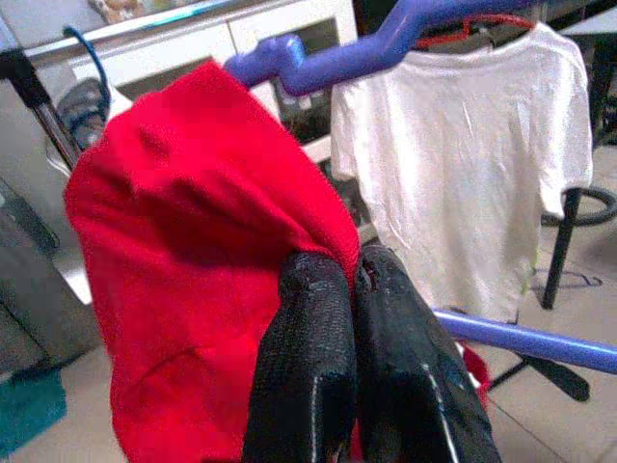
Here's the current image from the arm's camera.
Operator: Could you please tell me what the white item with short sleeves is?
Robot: It is a white T-shirt on a hanger.
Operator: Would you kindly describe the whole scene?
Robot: A black gripper reaches toward a piece of bright red fabric in an indoor room. A white short-sleeved shirt hangs behind it, near purple-blue bars. White cabinets and a pale tiled floor can be seen in the background.
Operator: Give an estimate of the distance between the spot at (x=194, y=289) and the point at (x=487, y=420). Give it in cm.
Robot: 8 centimeters
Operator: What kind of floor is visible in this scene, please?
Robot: A light-coloured tiled floor.
